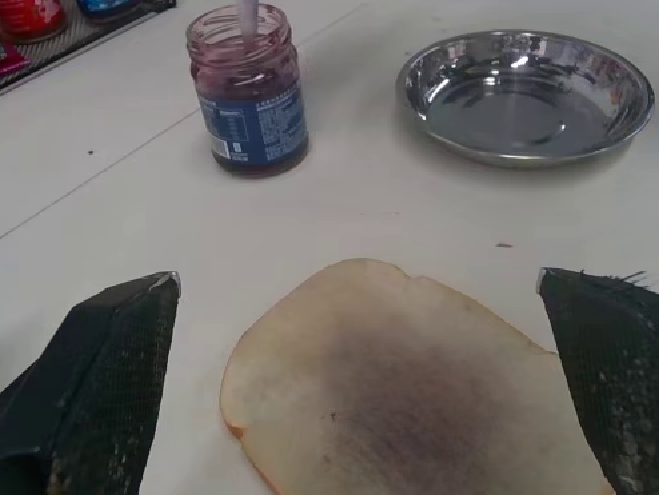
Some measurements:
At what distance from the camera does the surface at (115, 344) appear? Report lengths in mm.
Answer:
About 71 mm.
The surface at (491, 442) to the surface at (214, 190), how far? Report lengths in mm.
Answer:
About 198 mm.
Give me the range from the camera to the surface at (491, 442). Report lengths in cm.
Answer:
About 17.5 cm.
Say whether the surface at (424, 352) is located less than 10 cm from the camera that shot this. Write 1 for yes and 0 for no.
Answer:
0
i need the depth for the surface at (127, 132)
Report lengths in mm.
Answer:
About 352 mm.
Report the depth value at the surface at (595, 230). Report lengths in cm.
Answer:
About 25.6 cm.
